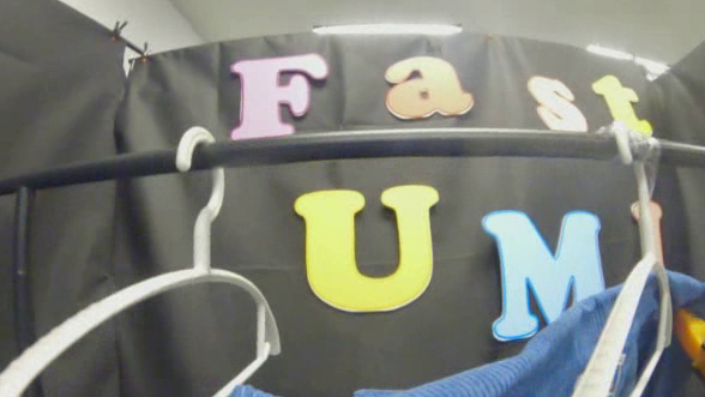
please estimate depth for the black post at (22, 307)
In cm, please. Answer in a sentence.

From the viewpoint of this photo, the black post at (22, 307) is 19 centimetres away.

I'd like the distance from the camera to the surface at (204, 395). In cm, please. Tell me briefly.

The scene depth at the surface at (204, 395) is 69 centimetres.

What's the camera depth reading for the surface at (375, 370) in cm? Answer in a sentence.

From where the picture was taken, the surface at (375, 370) is about 73 centimetres away.

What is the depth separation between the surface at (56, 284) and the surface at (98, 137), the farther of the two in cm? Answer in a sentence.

Subtracting the depth of the surface at (56, 284) from that of the surface at (98, 137) gives 23 centimetres.

